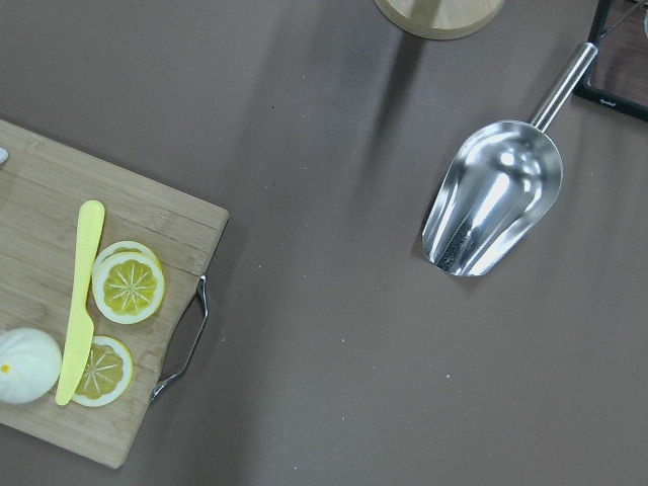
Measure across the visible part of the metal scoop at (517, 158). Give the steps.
Physical size ~ 9.0 cm
Edge pixels: (486, 127), (556, 197)
Size in the image = sqrt((556 - 486)**2 + (197 - 127)**2) = 99 px
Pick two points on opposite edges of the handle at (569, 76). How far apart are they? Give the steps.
Physical size ~ 8.6 cm
Edge pixels: (536, 127), (591, 44)
Size in the image = sqrt((591 - 536)**2 + (127 - 44)**2) = 100 px
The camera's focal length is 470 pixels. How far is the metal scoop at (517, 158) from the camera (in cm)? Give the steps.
Distance from the camera = focal length * physical size / size in the image = 470 * 9.0 / 99 = 42.7 cm
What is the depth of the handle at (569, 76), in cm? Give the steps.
Distance from the camera = focal length * physical size / size in the image = 470 * 8.6 / 100 = 40.4 cm
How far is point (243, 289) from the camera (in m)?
0.434
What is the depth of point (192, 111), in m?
0.451
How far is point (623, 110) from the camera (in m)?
0.474
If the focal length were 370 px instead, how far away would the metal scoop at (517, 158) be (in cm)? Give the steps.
Distance from the camera = focal length * physical size / size in the image = 370 * 9.0 / 99 = 33.6 cm
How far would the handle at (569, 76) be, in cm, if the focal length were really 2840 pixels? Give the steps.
Distance from the camera = focal length * physical size / size in the image = 2840 * 8.6 / 100 = 244.2 cm
